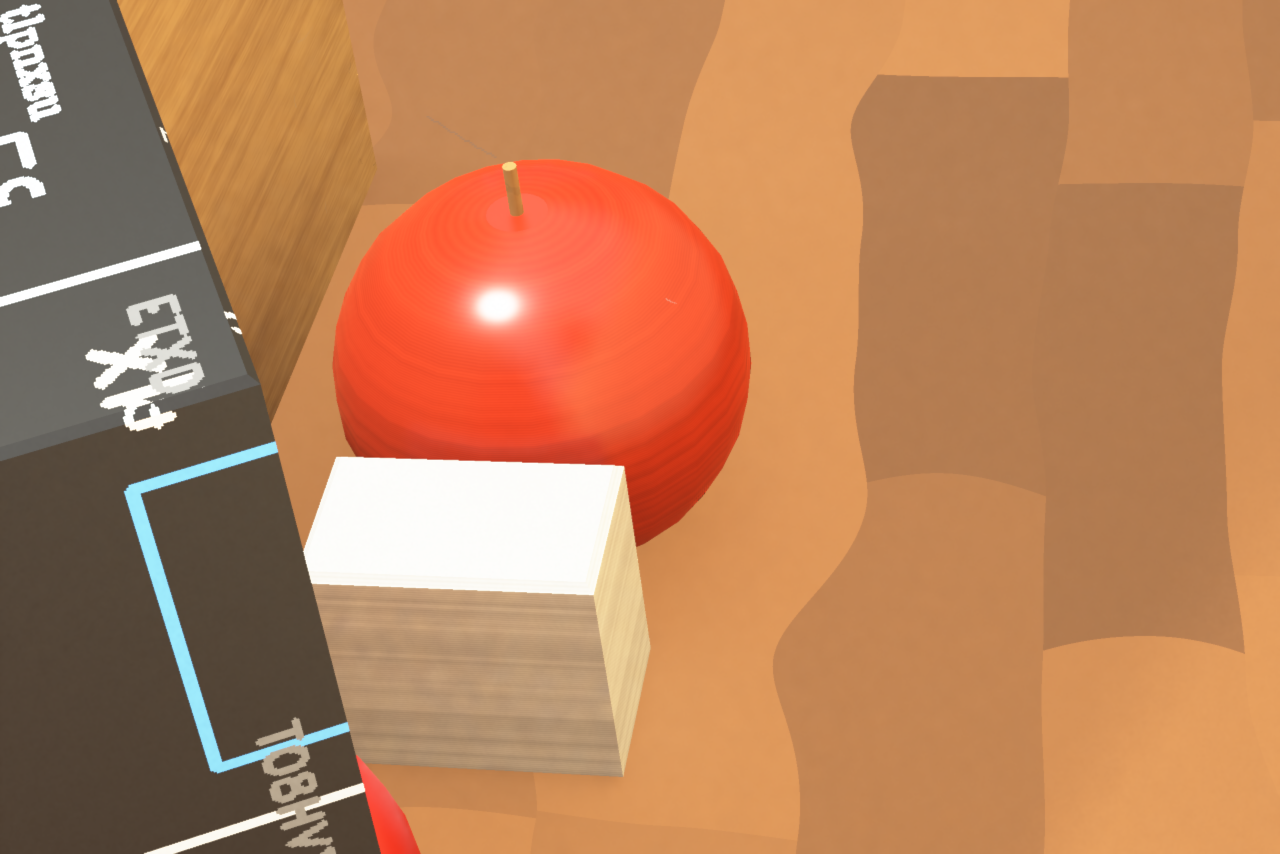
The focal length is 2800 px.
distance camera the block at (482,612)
About 0.467 m from the camera.
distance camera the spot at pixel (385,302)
About 0.497 m from the camera.
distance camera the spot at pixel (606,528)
About 0.470 m from the camera.
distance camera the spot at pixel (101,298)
About 0.243 m from the camera.
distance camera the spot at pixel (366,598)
About 0.469 m from the camera.
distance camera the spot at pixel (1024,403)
About 0.553 m from the camera.
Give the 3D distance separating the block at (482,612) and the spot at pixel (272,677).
My estimate is 0.213 m.
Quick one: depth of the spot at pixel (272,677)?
The spot at pixel (272,677) sits about 0.254 m away.
